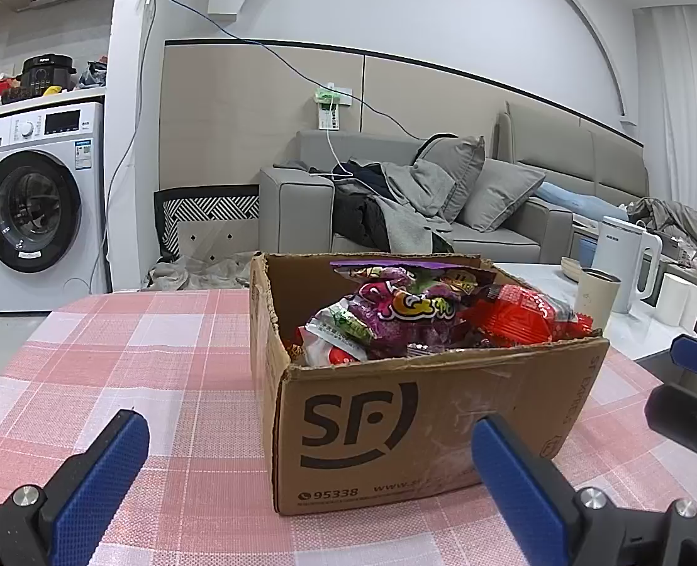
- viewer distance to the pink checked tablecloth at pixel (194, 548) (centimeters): 19.3
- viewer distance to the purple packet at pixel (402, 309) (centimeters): 25.2
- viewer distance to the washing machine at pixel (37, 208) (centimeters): 141.0
